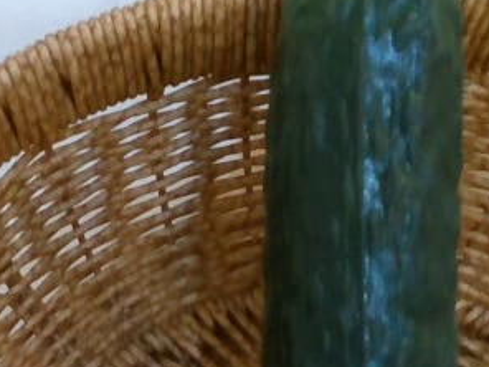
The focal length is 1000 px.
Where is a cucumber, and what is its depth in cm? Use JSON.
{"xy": [365, 101], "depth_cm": 15.3}
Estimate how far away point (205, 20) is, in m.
0.23
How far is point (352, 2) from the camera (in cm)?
15.3
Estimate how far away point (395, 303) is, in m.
0.15
